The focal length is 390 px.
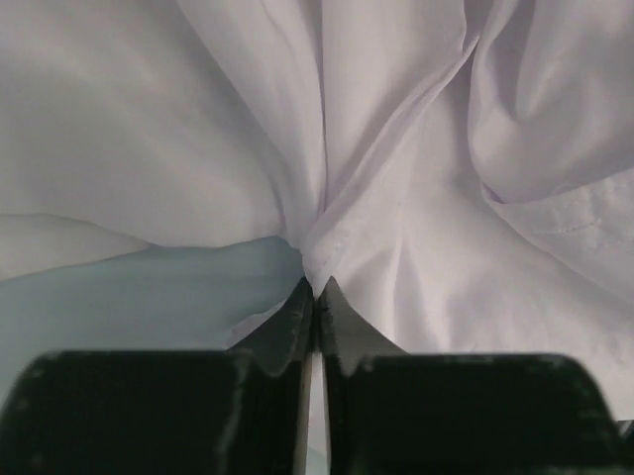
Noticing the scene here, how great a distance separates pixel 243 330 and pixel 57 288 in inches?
2.66

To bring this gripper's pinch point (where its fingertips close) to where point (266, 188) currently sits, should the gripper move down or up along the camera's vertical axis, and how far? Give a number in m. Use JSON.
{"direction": "up", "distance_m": 0.036}

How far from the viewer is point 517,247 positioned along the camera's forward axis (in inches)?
6.76

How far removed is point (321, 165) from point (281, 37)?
1.53 inches

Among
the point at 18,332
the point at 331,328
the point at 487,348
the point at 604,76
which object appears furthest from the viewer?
the point at 487,348

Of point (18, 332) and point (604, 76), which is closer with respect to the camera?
point (604, 76)

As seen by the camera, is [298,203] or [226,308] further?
[226,308]

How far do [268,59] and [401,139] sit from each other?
4.9cm

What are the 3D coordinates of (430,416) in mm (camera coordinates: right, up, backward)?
(9, -14, -31)

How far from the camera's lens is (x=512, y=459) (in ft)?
0.096

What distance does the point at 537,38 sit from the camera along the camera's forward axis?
4.61 inches

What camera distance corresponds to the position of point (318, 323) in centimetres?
10.4

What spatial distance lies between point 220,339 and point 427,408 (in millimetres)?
141

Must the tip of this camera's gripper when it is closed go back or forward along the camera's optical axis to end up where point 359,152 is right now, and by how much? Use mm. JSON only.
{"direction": "back", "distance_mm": 21}

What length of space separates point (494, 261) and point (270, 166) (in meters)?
0.111

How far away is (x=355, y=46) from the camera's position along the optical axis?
0.112m

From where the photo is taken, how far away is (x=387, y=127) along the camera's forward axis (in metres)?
0.127

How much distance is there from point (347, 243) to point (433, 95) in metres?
0.057

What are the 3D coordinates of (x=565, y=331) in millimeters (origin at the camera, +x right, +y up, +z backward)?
(126, -47, -198)

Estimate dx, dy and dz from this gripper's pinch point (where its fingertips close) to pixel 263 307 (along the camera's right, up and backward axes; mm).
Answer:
(-21, -9, -8)

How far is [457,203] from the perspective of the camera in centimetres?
15.6

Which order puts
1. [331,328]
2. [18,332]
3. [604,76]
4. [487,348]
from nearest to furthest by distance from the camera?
[331,328] < [604,76] < [18,332] < [487,348]

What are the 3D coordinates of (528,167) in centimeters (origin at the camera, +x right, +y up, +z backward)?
(7.3, 2.6, -13.5)

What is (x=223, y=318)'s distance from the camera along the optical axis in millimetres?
156

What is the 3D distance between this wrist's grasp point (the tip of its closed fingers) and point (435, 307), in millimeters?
59

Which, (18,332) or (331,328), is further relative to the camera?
(18,332)

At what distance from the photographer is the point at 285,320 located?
10.0cm
